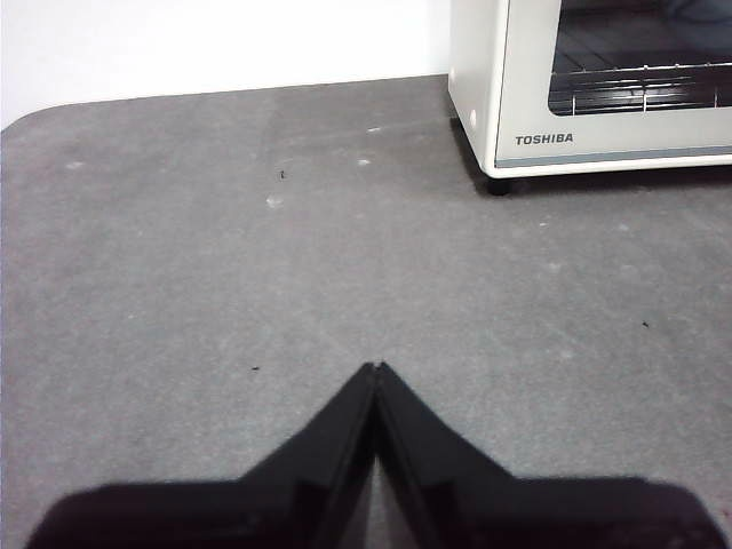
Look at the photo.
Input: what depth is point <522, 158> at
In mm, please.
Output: Close to 378 mm.
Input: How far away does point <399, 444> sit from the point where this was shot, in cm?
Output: Depth: 8.9 cm.
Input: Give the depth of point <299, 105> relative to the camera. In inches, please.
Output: Roughly 23.6 in from the viewpoint.
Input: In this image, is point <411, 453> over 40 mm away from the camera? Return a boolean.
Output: True
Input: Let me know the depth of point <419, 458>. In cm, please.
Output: Estimated at 8.4 cm.
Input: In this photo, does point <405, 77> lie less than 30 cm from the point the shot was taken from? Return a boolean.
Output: False
